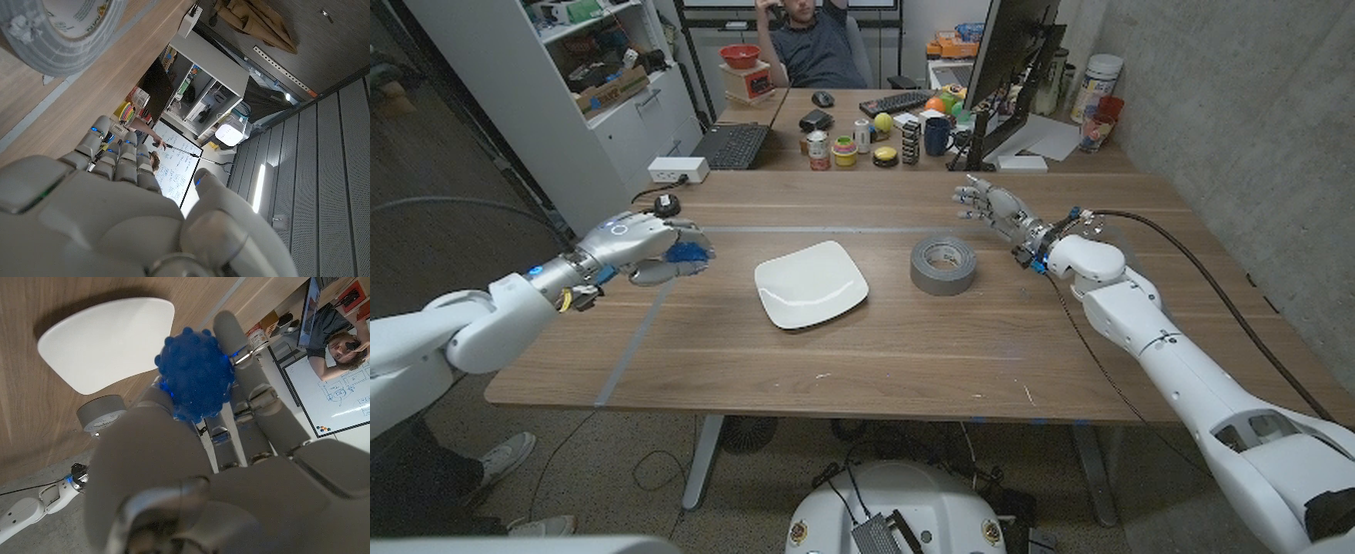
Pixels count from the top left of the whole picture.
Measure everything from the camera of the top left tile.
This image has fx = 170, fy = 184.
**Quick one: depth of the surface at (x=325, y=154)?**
about 1.64 meters

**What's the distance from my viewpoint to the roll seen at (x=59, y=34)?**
about 0.11 meters

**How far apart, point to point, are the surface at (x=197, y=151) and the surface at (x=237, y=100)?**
about 0.86 meters

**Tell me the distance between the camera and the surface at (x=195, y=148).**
about 2.45 meters

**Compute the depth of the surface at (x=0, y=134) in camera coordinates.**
about 0.16 meters

